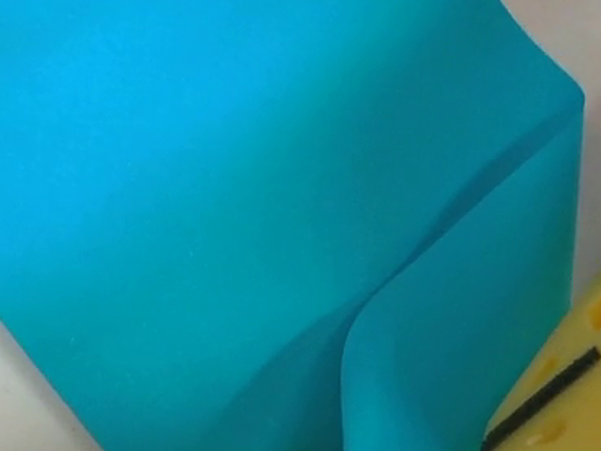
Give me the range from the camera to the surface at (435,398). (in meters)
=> The depth is 0.101 meters.
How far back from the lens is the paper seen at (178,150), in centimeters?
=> Somewhere near 9.4 centimeters.
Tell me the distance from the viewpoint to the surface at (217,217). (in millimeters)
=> 95 millimeters.
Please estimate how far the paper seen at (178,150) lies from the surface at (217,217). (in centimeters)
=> Approximately 1.1 centimeters.
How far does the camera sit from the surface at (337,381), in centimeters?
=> 9.6 centimeters.
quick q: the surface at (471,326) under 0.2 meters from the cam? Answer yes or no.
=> Yes
